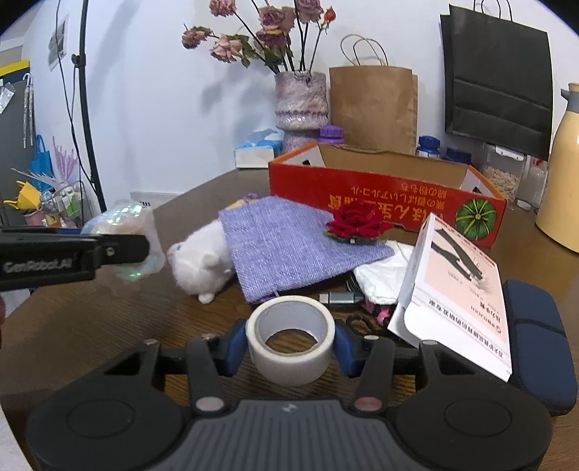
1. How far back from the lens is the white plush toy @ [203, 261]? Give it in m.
0.20 meters
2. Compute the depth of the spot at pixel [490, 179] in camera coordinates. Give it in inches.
18 inches
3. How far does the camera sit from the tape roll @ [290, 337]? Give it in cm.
18 centimeters
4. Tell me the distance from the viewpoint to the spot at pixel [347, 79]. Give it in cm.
51 centimeters
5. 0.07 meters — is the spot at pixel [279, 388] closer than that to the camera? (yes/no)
No
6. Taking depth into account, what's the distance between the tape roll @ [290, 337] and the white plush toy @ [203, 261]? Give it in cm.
9 centimeters
